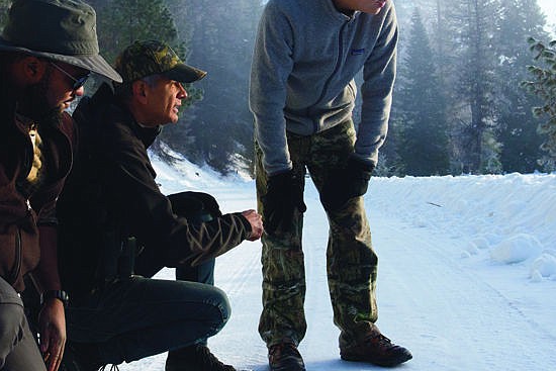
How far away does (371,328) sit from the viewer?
138 inches

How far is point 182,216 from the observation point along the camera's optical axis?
9.60 feet

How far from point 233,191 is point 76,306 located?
25.0 m

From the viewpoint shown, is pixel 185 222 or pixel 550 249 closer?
pixel 185 222

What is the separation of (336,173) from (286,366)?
100 centimetres

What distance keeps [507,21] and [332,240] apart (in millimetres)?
58387

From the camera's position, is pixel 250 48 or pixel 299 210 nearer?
pixel 299 210

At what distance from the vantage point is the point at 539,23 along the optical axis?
59489mm

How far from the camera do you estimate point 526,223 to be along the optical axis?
25.4 ft

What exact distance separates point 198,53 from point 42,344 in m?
42.9

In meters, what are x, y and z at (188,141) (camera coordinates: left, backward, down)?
(4.96, -38.77, -2.47)

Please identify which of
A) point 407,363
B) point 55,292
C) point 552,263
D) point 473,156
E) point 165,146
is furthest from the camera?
point 473,156

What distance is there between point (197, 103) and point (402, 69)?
19813 mm

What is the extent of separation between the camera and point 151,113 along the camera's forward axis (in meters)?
2.85

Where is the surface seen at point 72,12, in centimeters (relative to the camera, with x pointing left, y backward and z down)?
(66, -220, -56)

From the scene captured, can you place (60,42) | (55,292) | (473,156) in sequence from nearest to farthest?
1. (60,42)
2. (55,292)
3. (473,156)

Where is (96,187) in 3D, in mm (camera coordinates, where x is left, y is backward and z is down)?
(692, -2638, 9)

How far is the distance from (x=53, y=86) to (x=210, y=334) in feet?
4.16

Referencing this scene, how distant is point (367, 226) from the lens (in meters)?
3.83

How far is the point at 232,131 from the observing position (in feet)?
140

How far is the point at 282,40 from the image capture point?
11.2 feet

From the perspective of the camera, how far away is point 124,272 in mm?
2798

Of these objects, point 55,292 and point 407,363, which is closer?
point 55,292
